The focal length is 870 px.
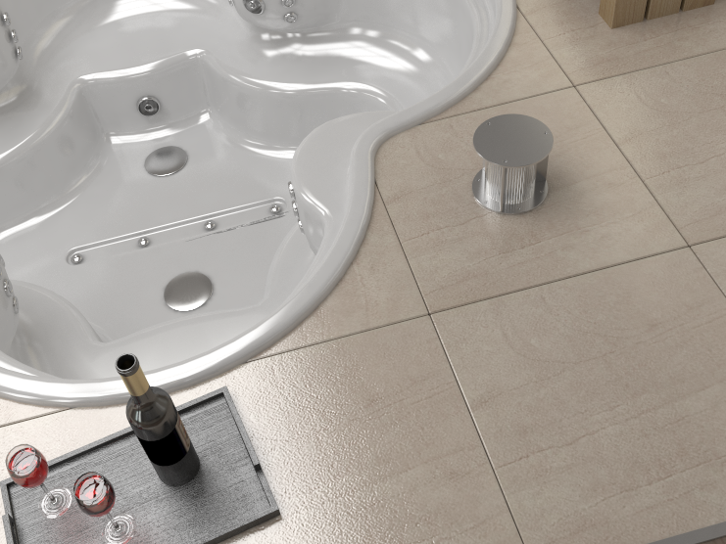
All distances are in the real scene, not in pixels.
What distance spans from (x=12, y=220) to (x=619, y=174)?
1875 mm

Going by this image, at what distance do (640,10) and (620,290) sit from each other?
82 cm

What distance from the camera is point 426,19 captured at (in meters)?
2.54

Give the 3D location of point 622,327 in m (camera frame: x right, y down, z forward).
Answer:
(0.45, 0.10, 1.53)

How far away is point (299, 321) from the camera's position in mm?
1586

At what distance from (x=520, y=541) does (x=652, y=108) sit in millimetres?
1021

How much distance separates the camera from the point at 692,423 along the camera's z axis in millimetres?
1409

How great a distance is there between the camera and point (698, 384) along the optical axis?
1453 millimetres

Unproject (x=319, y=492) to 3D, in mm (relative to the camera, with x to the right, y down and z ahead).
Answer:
(-68, 347, 1377)

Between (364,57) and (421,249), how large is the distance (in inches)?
47.4

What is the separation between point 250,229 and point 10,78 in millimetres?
866

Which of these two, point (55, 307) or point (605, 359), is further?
point (55, 307)

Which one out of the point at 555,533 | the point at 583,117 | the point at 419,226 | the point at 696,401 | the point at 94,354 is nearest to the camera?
the point at 555,533

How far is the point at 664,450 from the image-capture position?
1382 mm

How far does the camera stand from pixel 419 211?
1745 millimetres

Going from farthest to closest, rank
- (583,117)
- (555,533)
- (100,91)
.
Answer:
(100,91), (583,117), (555,533)

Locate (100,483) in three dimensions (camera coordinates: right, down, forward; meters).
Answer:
(-0.38, 0.31, 1.26)

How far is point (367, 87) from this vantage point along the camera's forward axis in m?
2.64

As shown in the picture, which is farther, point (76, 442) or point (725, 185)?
point (725, 185)

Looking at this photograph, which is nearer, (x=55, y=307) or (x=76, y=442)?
(x=76, y=442)

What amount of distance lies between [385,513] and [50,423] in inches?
23.8

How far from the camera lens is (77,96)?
9.10 feet

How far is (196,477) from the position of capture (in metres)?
1.40
